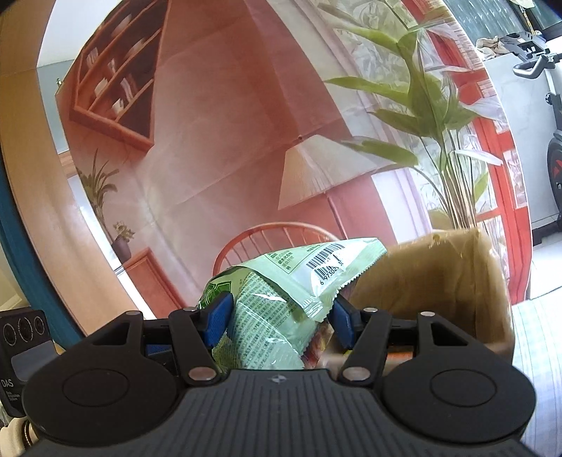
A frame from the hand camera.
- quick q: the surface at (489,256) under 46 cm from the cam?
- yes
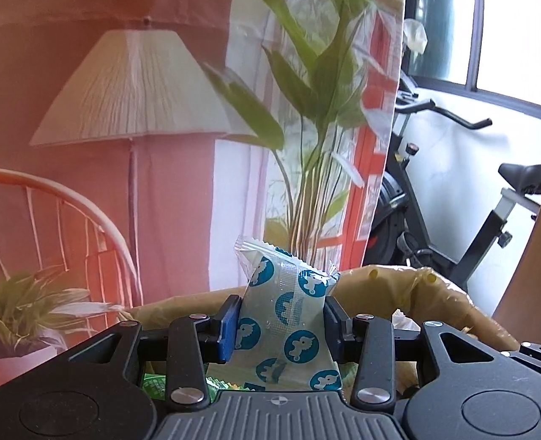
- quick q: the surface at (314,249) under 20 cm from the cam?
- no
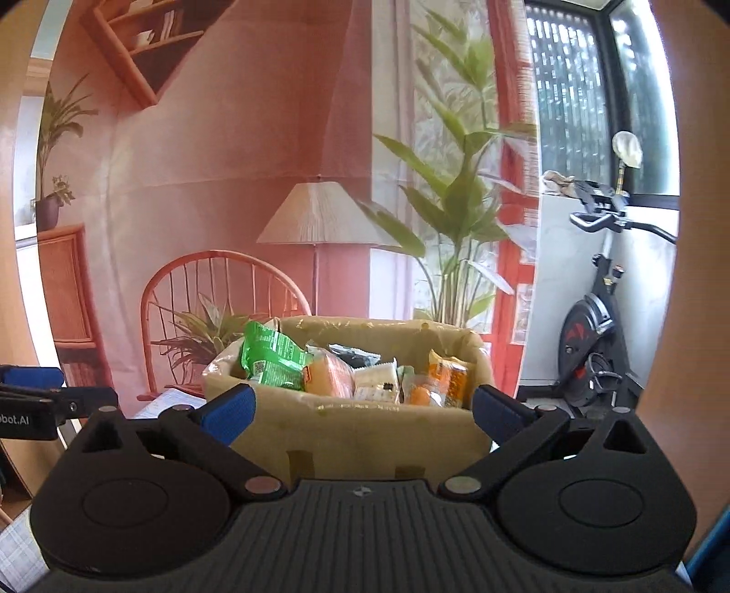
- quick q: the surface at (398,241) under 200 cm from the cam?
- yes
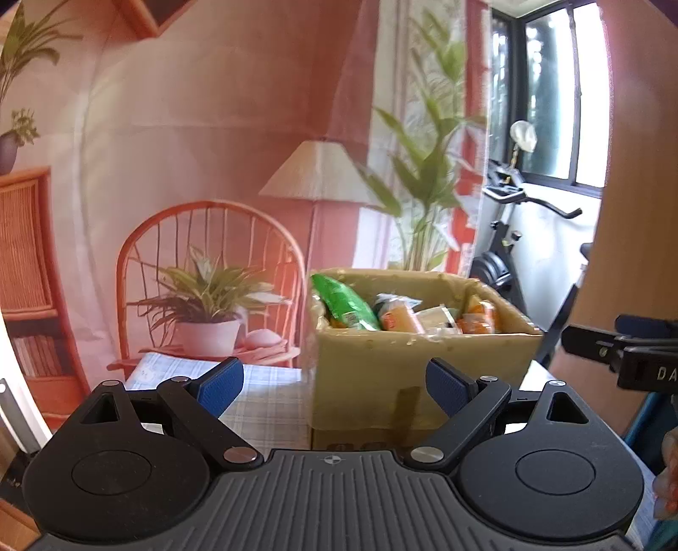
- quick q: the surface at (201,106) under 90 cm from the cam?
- yes
